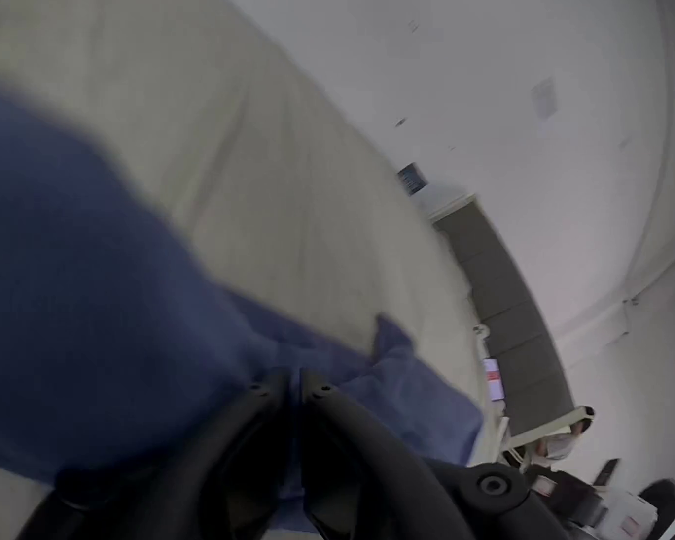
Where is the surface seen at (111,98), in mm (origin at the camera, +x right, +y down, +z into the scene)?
(-116, -90, 94)

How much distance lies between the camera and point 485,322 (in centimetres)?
104.4

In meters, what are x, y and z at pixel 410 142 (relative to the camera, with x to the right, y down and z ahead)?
(0.361, -0.593, 1.215)

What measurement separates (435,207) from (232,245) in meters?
1.528

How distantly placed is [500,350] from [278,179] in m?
1.079

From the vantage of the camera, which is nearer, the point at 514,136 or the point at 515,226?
the point at 514,136

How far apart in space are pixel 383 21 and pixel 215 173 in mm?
1086

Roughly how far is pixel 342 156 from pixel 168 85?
32.9cm

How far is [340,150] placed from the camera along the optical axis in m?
0.445

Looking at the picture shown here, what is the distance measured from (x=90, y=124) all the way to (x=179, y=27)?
20.1 centimetres

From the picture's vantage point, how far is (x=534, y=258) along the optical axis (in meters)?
2.082

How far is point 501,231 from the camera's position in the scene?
1.799 meters

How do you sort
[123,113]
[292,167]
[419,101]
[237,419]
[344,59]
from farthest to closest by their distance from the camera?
[419,101], [344,59], [292,167], [123,113], [237,419]

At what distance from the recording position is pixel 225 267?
13.1 centimetres

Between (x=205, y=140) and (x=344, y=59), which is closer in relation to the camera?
(x=205, y=140)

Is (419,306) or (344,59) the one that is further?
(344,59)

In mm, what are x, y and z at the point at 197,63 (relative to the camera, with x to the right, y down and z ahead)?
(-117, -182, 179)

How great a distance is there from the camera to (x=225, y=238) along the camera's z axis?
139 mm

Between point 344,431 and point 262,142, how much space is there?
223 mm

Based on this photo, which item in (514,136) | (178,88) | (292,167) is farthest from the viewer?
(514,136)

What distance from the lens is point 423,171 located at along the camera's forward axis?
1359 millimetres

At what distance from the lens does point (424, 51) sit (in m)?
0.868

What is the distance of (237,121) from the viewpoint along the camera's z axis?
196mm
